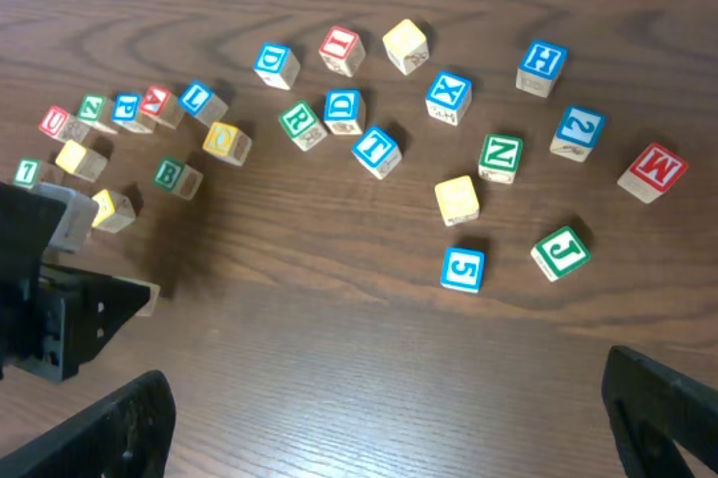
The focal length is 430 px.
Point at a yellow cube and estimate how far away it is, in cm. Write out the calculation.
Position in the image: (455, 191)
Edge pixels: (451, 179), (463, 221)
Apparent size = √((463 − 451)² + (221 − 179)²) = 44 px
Actual size ≈ 3.6 cm
Distance = focal length × actual size ÷ apparent size = 430 × 3.6 ÷ 44 = 35.2 cm
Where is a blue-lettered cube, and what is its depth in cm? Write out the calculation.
Position in the image: (450, 93)
Edge pixels: (440, 118), (457, 76)
Apparent size = √((457 − 440)² + (118 − 76)²) = 45 px
Actual size ≈ 3.8 cm
Distance = focal length × actual size ÷ apparent size = 430 × 3.8 ÷ 45 = 36.3 cm
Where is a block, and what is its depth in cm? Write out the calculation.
Position in the image: (657, 170)
Edge pixels: (637, 160), (669, 188)
Apparent size = √((669 − 637)² + (188 − 160)²) = 43 px
Actual size ≈ 3.1 cm
Distance = focal length × actual size ÷ apparent size = 430 × 3.1 ÷ 43 = 31.0 cm
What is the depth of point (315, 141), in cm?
42.0
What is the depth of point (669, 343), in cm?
32.4
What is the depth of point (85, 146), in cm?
45.5
